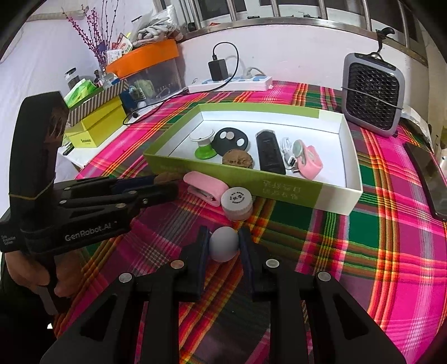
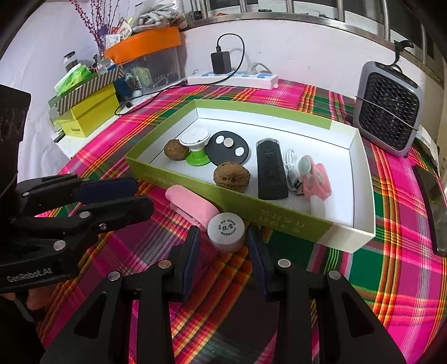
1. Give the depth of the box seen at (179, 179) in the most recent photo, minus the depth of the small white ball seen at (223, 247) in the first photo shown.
31 mm.
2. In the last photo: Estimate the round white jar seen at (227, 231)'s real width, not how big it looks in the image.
26 mm.
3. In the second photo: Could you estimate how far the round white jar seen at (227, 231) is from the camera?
117 mm.
